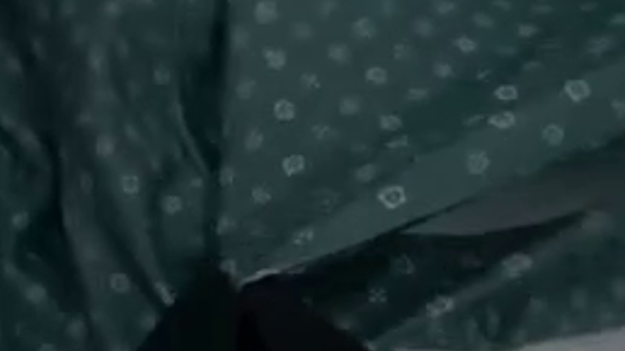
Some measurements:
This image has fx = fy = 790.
* **estimated 3D distance, point <478, 107> to point <320, 98>:** 0.034 meters
* **sensor-to-point <386, 61> distance:** 0.172 meters
* **depth at point <320, 98>:** 0.164 meters
* **point <403, 93> depth from viewpoint:** 0.172 meters
